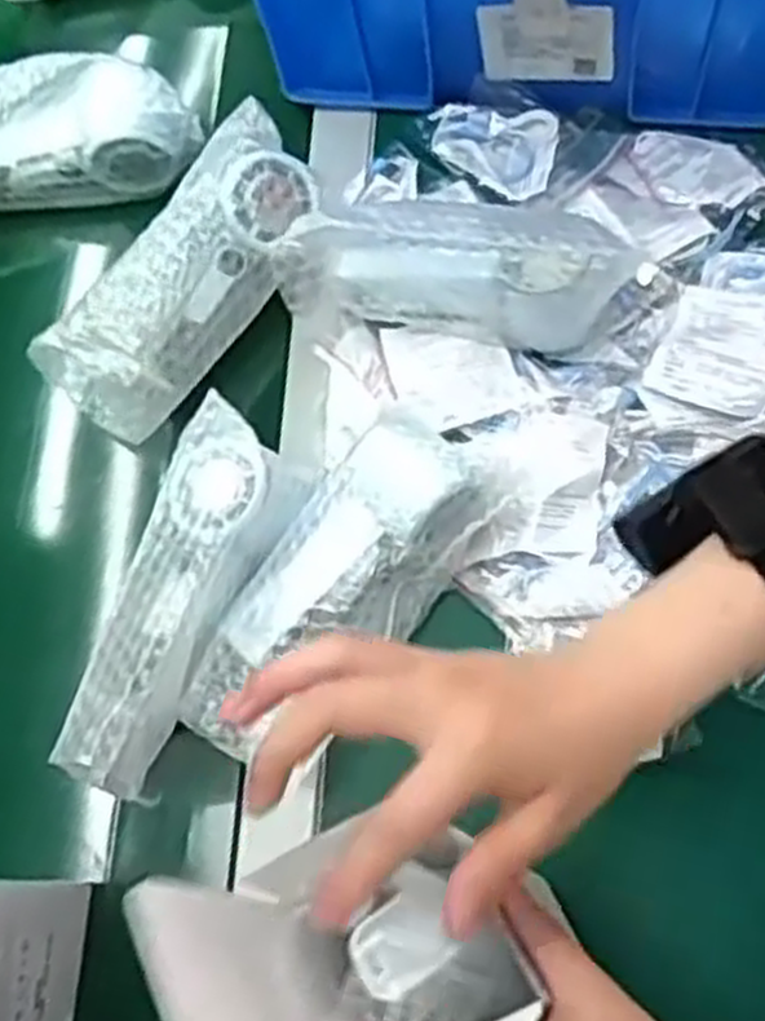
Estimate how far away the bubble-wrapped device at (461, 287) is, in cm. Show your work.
Endpoints: (289, 232), (621, 296)
Physical span: about 19.2 cm
Span in pixels = sqrt((621 - 289)^2 + (296 - 232)^2) = 338 px
Focal length: about 1030 px
Depth = focal length * physical span / span in pixels = 1030 * 19.2 / 338 = 58.5 cm
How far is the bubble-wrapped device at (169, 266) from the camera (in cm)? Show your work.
Endpoints: (297, 160), (79, 411)
Physical span: about 19.4 cm
Span in pixels = sqrt((297 - 79)^2 + (411 - 160)^2) = 332 px
Depth = focal length * physical span / span in pixels = 1030 * 19.4 / 332 = 60.2 cm
